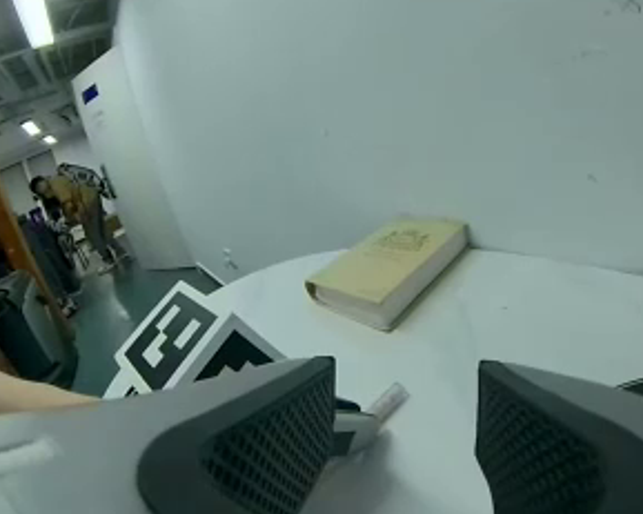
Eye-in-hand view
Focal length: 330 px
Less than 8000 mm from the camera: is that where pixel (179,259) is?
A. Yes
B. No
A
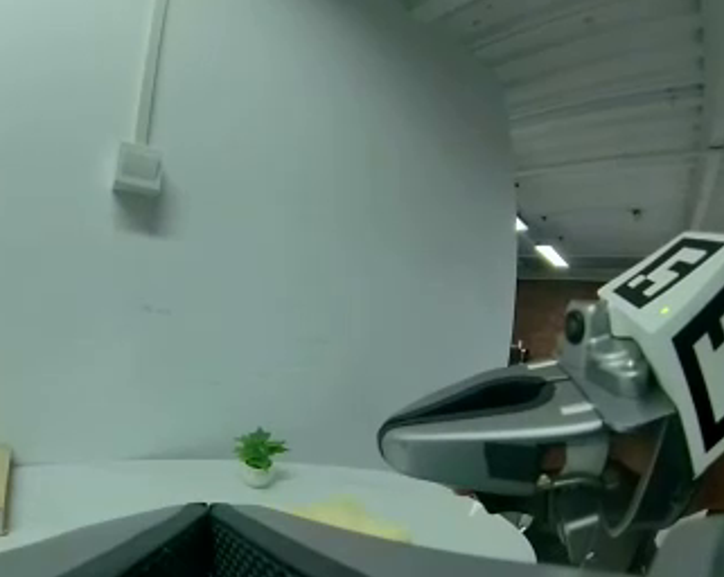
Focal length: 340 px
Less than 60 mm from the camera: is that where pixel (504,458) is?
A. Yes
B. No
B
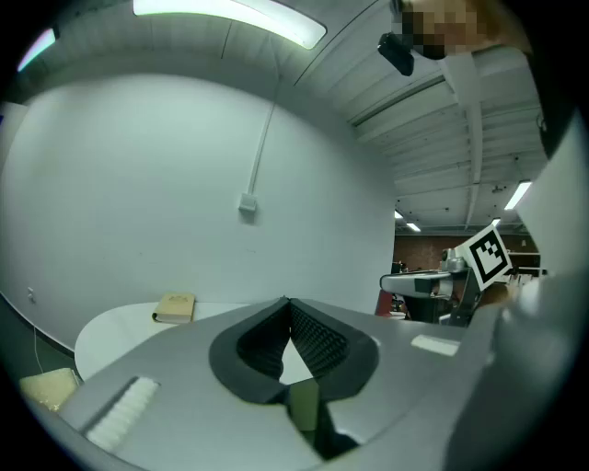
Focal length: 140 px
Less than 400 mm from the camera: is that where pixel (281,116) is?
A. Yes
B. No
B
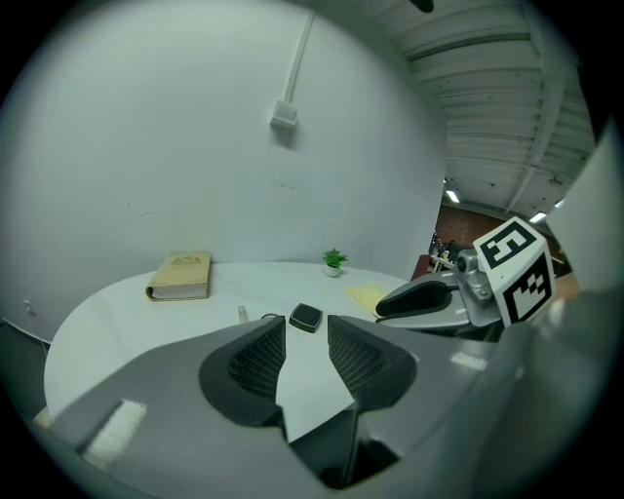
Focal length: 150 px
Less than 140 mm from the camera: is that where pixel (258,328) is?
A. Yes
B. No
A
